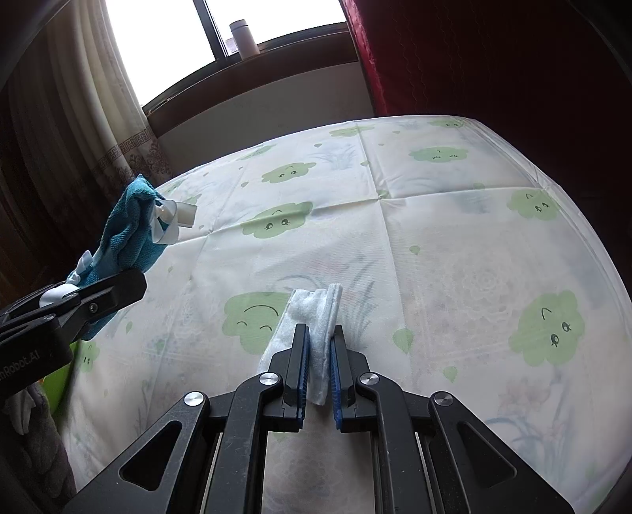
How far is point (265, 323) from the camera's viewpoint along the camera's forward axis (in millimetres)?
145

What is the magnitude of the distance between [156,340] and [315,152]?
0.913 ft

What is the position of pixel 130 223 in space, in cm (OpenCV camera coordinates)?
(-10.2, -2.4, 10.2)

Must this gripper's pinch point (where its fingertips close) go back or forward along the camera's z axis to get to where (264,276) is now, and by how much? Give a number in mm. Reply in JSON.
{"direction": "forward", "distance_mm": 43}

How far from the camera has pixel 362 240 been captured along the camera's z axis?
6.67 inches

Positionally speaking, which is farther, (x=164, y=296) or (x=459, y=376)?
(x=164, y=296)

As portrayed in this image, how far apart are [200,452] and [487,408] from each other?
0.387 ft

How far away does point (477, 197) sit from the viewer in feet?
0.55

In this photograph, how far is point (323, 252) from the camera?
6.76 inches

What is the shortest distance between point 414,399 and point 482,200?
172mm

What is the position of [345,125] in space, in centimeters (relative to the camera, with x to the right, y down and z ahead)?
(4.6, -23.1, 34.4)

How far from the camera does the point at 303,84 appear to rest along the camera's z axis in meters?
0.60

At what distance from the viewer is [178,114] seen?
25.45 inches

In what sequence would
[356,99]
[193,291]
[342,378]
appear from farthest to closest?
[356,99], [193,291], [342,378]

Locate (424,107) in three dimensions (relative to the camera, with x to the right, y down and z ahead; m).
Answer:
(0.230, -0.343, 0.397)

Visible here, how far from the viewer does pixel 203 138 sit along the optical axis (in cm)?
72.1

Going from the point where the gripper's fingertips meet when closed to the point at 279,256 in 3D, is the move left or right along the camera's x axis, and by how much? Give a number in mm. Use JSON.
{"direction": "left", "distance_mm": 30}

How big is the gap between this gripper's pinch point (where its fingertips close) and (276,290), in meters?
0.05

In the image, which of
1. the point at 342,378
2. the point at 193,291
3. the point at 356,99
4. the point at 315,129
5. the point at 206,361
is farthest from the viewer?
the point at 356,99

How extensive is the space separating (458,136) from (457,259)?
227 mm

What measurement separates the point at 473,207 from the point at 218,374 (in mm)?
219

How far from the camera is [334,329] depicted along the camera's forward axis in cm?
11.3

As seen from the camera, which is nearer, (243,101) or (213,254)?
(213,254)

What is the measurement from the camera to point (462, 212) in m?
0.16

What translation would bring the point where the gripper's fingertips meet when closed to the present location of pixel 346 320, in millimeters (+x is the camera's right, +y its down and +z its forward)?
(15, -7, 4)

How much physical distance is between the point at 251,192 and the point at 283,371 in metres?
0.23

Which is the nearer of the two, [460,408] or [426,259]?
[460,408]
